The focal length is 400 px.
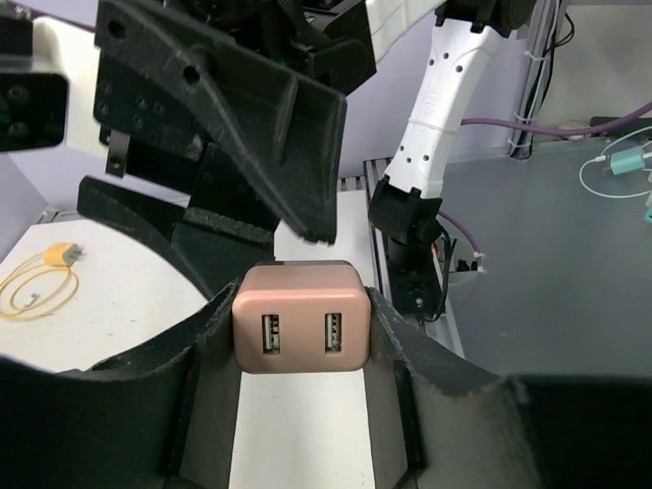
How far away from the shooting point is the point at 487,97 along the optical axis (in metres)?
0.722

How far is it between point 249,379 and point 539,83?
2.179 feet

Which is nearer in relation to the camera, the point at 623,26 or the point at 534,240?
the point at 534,240

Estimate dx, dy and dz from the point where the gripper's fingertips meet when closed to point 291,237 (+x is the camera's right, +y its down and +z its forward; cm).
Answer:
(-5.1, -3.4, 54.2)

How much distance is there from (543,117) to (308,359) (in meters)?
0.873

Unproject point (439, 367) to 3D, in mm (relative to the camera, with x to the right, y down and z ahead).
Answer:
(22, 23, 76)

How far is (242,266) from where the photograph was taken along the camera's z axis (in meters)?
0.193

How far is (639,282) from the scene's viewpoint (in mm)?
533

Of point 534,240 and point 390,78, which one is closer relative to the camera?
point 534,240

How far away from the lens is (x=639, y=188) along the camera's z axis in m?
0.658

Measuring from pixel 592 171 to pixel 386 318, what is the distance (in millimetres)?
771

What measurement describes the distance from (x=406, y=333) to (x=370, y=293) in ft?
0.112

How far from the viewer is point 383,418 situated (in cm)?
9.1

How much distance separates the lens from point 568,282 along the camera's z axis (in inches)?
21.56

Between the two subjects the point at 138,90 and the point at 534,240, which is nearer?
the point at 138,90

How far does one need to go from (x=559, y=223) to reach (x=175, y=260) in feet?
2.065

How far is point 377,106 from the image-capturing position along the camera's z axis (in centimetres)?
74.0

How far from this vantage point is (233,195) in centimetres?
20.5

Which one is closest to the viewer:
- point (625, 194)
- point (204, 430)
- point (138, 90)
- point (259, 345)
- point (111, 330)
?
point (204, 430)

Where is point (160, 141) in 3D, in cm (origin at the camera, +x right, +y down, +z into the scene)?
(-7.8, -5.0, 18.8)

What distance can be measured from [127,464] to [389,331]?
6.1cm

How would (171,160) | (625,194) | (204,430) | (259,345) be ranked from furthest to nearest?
(625,194)
(171,160)
(259,345)
(204,430)

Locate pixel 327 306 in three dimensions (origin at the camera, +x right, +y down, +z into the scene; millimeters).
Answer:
(1, 17, 113)

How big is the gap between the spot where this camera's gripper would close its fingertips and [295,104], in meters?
0.081

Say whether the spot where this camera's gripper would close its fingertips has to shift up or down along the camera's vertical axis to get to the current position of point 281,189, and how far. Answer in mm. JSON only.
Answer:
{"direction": "up", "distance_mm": 37}

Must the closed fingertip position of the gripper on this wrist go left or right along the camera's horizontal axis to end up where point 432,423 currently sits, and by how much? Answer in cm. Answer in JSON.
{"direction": "right", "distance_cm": 2.1}

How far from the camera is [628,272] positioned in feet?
1.794
